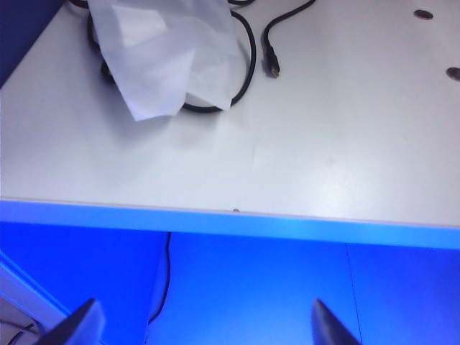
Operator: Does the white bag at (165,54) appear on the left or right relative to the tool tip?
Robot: left
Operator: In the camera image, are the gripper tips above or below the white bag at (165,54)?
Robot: below
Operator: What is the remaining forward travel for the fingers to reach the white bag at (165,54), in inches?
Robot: 6.0 inches
